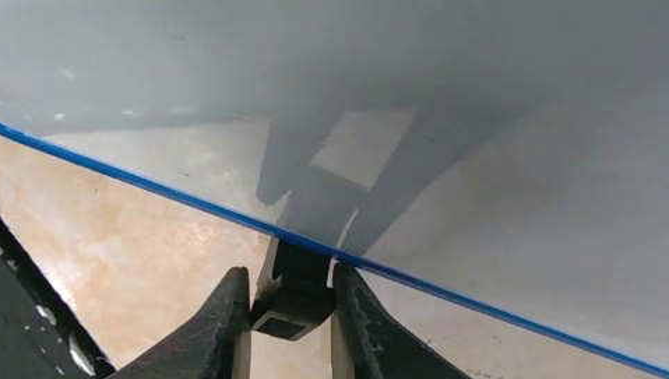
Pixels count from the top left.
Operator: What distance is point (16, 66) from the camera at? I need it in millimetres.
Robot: 147 mm.
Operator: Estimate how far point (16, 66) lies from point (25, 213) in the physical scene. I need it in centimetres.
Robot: 4.2 cm.
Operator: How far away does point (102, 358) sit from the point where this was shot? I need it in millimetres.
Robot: 186 mm.
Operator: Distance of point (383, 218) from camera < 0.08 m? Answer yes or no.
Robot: No.
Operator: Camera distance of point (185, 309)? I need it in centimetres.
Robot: 17.9 cm.
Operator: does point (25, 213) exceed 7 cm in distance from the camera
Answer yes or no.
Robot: Yes.
